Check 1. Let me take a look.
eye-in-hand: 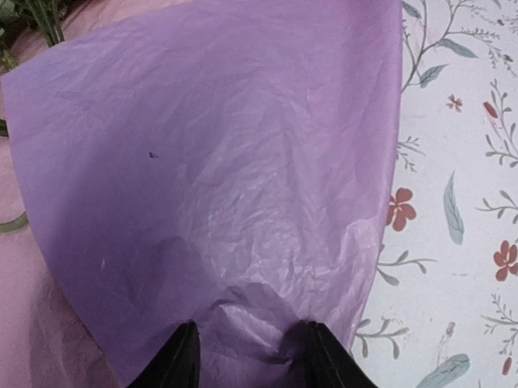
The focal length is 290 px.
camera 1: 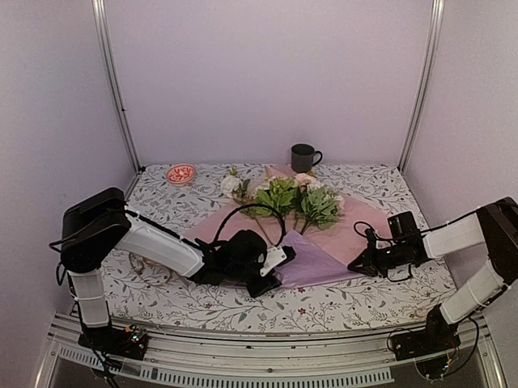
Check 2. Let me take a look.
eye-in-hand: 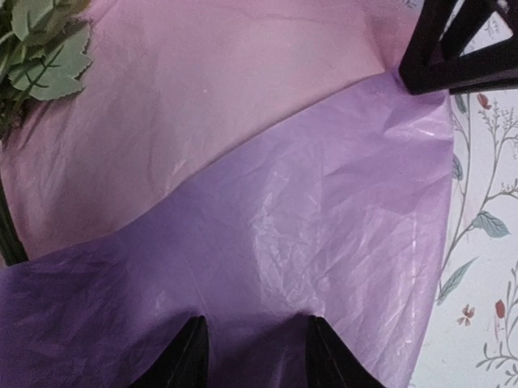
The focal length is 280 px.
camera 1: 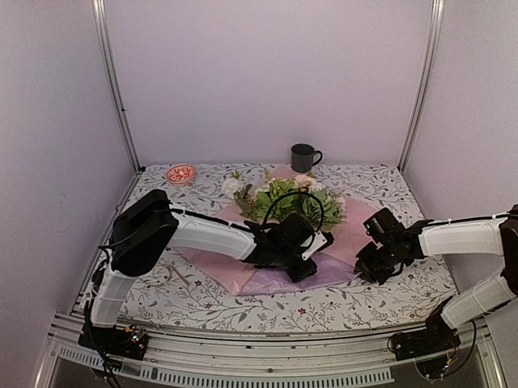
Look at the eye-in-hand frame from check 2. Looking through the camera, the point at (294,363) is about nine centimetres away.
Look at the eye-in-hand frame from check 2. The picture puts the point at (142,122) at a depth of twelve centimetres.
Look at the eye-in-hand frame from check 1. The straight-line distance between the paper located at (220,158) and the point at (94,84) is eight centimetres.
